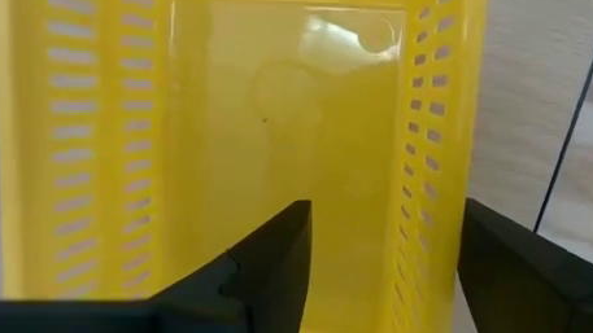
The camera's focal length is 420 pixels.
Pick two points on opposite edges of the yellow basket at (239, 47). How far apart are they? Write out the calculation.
Physical size: about 12.2 cm
Edges: (0, 143), (470, 143)
Size in the image = 470 - 0 = 470 px
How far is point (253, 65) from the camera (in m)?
0.165
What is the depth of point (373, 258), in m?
0.172
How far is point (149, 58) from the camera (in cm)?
16.0
